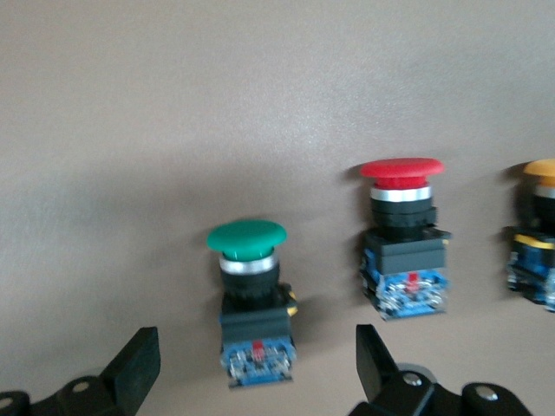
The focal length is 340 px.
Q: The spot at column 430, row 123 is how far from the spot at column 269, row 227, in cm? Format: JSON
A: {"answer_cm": 10.3}
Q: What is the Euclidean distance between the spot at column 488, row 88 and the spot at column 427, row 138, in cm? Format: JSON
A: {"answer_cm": 4.2}
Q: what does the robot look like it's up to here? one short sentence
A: The gripper seems to be approaching some push buttons, maybe to press or pick one up.
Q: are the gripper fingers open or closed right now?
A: open, spread apart
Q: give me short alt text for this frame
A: Wrist-camera view of green, red and orange mushroom-head push buttons on a plain grey surface, with black gripper fingers at the bottom.
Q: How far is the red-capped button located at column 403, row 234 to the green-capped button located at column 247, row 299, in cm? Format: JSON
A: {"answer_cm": 8.1}
